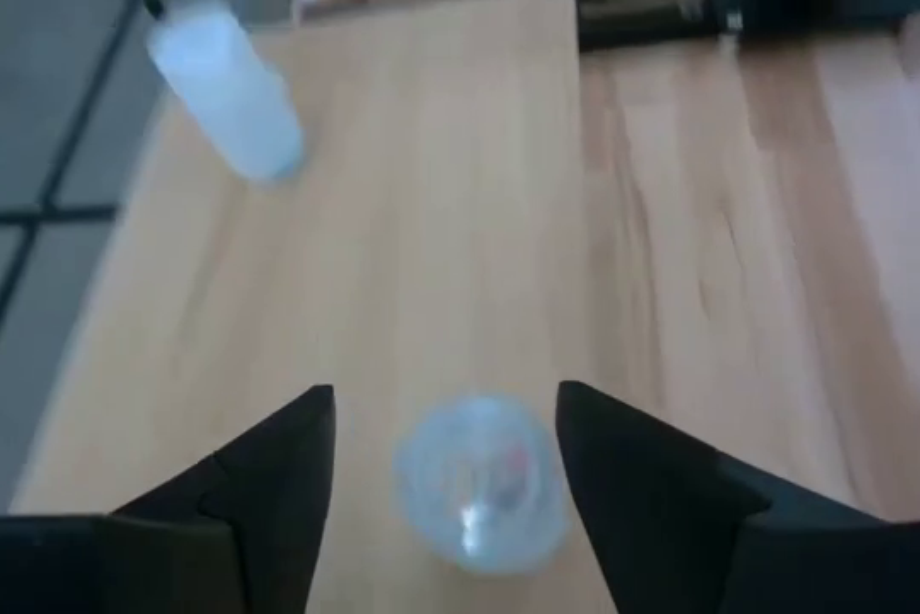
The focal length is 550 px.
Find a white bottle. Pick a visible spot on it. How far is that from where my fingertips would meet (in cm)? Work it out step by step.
Where the fingertips would meet: at (445, 409), depth ≈ 11.0 cm
White bottle: at (227, 86), depth ≈ 19.0 cm
Forward = object depth - fingertip depth = 19.0 - 11.0 = 8.0 cm
Right of the fingertips ≈ -6.8 cm
Down from the fingertips ≈ -9.8 cm
Distance = sqrt(forward^2 + right^2 + down^2) = sqrt(8.0^2 + (-6.8)^2 + (-9.8)^2) = 14.4 cm
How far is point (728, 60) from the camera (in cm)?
37.5
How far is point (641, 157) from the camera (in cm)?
36.0
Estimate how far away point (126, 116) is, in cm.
187.3
